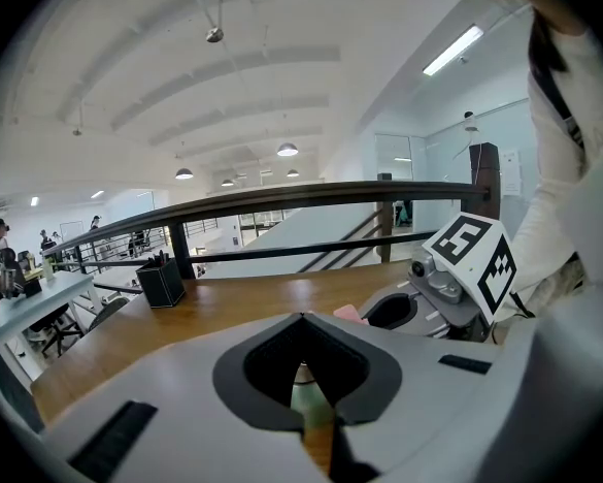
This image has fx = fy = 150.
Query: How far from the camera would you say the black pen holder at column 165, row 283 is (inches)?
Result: 13.4 in
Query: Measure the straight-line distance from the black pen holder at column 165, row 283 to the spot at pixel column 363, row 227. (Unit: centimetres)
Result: 260.3 cm
